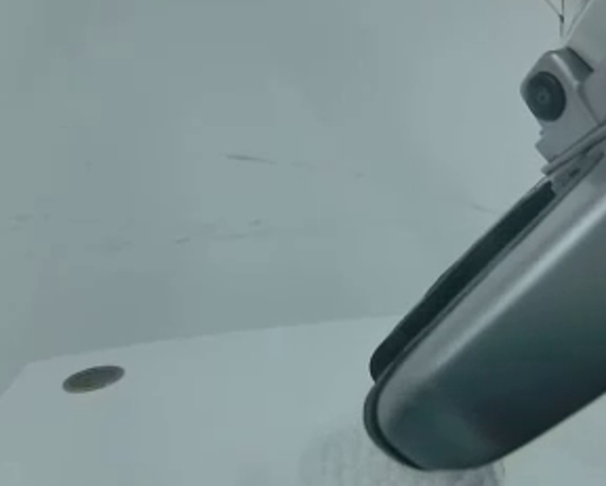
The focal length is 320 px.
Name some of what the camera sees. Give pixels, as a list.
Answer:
- clear lid [407, 480]

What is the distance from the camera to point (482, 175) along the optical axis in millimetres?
975

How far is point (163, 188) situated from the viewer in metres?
0.649

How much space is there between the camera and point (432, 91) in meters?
0.889

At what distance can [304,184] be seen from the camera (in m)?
0.754

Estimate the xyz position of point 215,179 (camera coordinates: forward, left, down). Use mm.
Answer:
(685, 172, -127)

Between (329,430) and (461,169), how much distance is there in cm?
93.9

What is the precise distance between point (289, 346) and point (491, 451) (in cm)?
39.2

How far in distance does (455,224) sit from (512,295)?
0.986 m

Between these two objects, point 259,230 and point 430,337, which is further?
point 259,230

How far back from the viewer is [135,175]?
2.071 ft

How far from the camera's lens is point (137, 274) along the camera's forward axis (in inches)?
24.67

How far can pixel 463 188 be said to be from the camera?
3.094 feet

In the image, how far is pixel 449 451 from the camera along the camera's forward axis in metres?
0.046

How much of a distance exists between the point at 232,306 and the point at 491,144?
94.6 centimetres

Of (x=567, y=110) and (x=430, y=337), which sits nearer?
(x=430, y=337)

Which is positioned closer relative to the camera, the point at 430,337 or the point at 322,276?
the point at 430,337

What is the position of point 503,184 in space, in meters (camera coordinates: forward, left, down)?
(1.023, -0.677, -0.254)
